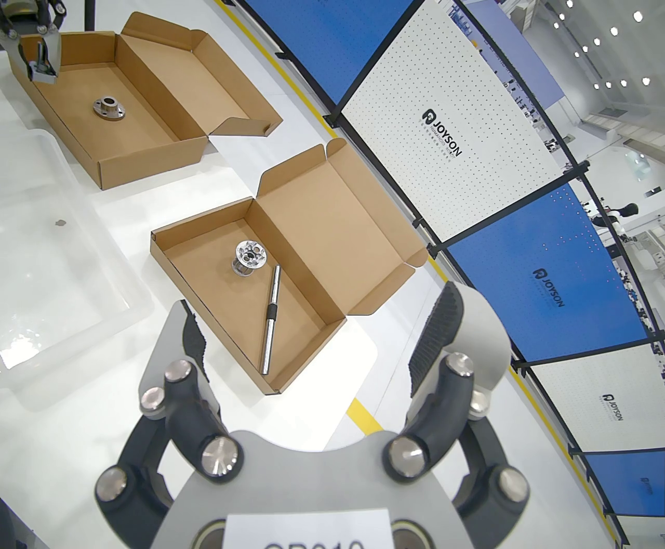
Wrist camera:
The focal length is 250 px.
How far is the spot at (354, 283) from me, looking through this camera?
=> ~0.52 metres.
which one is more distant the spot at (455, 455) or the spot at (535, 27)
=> The spot at (535, 27).
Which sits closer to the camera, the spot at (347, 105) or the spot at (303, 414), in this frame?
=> The spot at (303, 414).
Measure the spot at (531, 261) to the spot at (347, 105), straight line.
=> ~1.73 metres.
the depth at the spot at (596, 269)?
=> ~1.55 metres.
